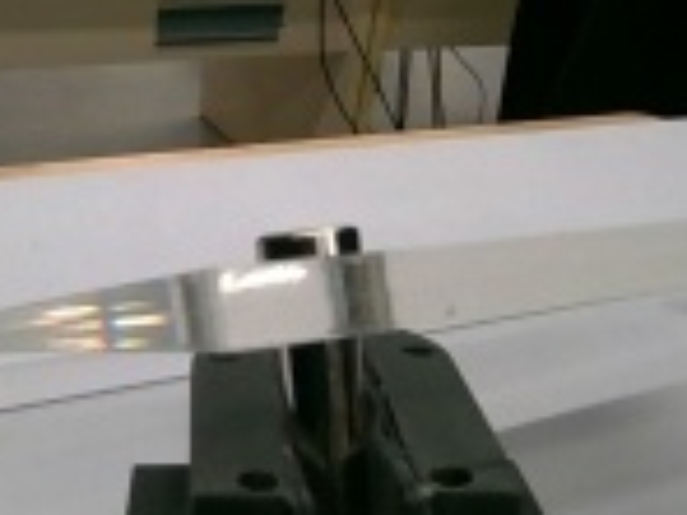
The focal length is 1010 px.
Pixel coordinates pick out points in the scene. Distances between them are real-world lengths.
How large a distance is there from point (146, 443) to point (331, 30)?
1390 millimetres

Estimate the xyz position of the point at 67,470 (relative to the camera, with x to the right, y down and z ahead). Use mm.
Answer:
(-78, 60, 273)

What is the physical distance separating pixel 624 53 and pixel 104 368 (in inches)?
49.41

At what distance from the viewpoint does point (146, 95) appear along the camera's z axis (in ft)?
7.263

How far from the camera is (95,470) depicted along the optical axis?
27.5cm

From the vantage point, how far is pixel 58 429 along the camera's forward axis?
0.948ft

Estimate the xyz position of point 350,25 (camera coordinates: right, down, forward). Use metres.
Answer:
(0.004, -0.358, 1.624)

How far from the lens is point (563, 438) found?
0.326m

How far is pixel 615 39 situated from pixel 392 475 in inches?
56.96

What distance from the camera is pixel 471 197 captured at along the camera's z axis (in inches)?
19.33

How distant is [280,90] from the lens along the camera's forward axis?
6.013ft

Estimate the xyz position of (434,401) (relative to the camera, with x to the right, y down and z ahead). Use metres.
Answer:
(0.008, 0.013, 0.093)

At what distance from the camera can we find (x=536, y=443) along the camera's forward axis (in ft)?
1.054

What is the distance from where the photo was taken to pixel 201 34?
4.981 feet

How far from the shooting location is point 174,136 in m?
2.026
